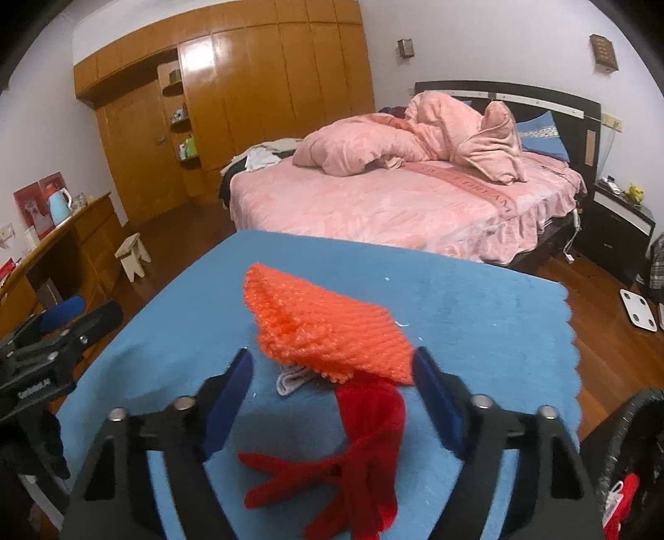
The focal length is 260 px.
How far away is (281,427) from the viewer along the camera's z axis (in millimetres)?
185

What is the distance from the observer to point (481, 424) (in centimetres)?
5.8

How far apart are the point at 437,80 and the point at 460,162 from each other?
6.248 ft

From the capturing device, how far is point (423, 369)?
0.093m

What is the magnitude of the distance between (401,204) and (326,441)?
0.598 metres

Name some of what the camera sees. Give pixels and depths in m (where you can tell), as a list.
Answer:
- wooden wardrobe [249,104]: 2.256 m
- blue mat [477,312]: 0.252 m
- desk [62,241]
- black-lined trash bin [623,416]
- pink bed [394,199]: 0.663 m
- small stool [133,253]: 1.449 m

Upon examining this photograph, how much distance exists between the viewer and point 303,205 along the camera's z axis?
682 mm

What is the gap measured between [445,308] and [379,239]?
0.280 m

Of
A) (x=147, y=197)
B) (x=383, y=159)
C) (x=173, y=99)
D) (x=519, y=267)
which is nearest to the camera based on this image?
(x=519, y=267)

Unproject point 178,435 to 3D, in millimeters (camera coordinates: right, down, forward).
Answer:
(-45, 44, 54)

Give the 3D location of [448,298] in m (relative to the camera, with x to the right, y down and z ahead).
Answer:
(0.136, 0.016, 0.277)

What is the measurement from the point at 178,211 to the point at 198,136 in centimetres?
104.5

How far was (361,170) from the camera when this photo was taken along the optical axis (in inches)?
35.40

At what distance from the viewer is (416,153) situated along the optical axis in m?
0.966

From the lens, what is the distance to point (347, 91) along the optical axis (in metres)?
2.640

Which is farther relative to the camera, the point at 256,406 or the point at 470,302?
the point at 470,302

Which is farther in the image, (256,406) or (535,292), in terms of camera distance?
(535,292)

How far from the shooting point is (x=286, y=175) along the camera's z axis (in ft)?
3.410
